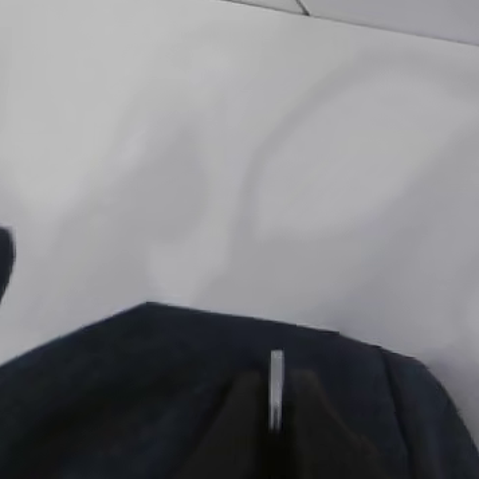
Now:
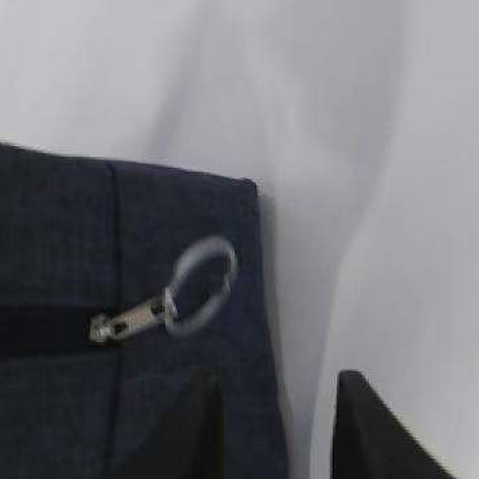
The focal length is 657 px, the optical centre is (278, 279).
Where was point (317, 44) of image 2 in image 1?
[406, 152]
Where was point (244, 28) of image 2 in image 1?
[343, 124]
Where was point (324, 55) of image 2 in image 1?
[411, 162]
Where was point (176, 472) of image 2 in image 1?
on the gripper
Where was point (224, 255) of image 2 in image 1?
moved
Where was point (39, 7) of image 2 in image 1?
[142, 56]
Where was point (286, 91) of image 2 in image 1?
[374, 183]
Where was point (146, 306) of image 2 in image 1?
moved
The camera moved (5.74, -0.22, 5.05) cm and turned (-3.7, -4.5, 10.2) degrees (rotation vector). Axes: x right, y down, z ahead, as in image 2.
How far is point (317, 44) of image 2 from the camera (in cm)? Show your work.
In image 1: (406, 152)
Lens distortion: small
Corrected for the turn = (406, 152) rotated by (3.7, 4.5, -10.2) degrees = (433, 79)
Parallax in x = 433 − 317 = 116 px
Pixels from centre = 433 − 278 = 155 px
Depth = (focal length × move right − pixels from centre × move ahead) ÷ parallax = (657 × 5.74 − 155 × 5.05) ÷ 116 = (3771.18 − 782.75) ÷ 116 = 2988.43 ÷ 116 = 25.8 cm
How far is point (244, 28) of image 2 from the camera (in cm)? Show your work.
In image 1: (343, 124)
Lens distortion: small
Corrected for the turn = (343, 124) rotated by (3.7, 4.5, -10.2) degrees = (364, 63)
Parallax in x = 364 − 244 = 120 px
Pixels from centre = 364 − 278 = 86 px
Depth = (focal length × move right − pixels from centre × move ahead) ÷ parallax = (657 × 5.74 − 86 × 5.05) ÷ 120 = (3771.18 − 434.3) ÷ 120 = 3336.88 ÷ 120 = 27.8 cm
